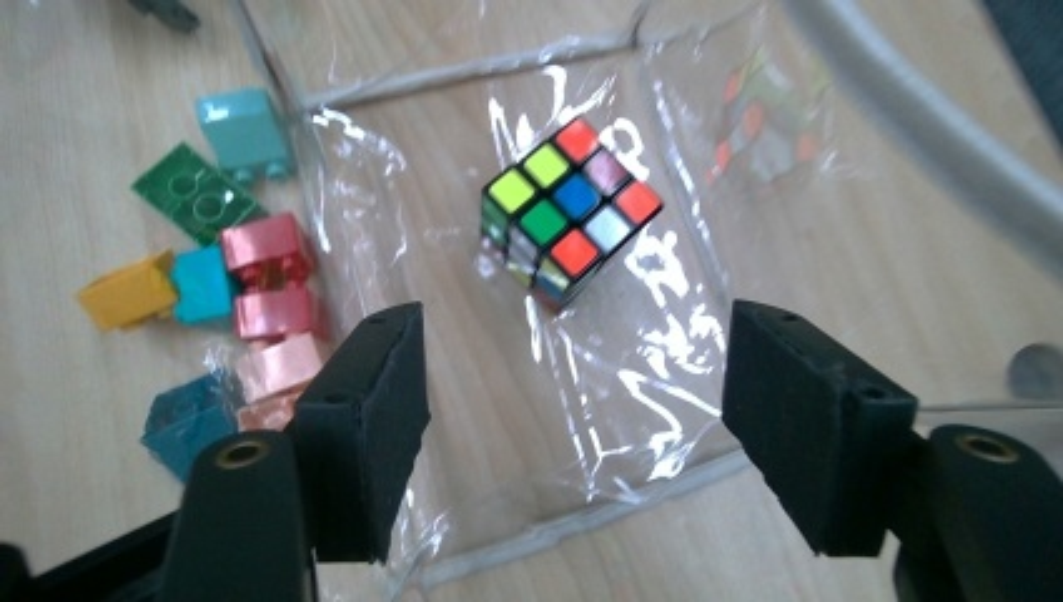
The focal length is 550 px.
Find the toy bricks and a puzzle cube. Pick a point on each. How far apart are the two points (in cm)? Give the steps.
Toy bricks: at (221, 302), depth ≈ 22.8 cm
Puzzle cube: at (567, 209), depth ≈ 22.7 cm
Difference in the image plane ≈ 15.0 cm
Depth difference = 22.8 - 22.7 = 0.1 cm
Straight-line distance = sqrt(difference in the image plane^2 + depth difference^2) = sqrt(15.0^2 + 0.1^2) = 15.0 cm
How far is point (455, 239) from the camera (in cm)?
27.9
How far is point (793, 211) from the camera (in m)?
0.306
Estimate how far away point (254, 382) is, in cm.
22.7
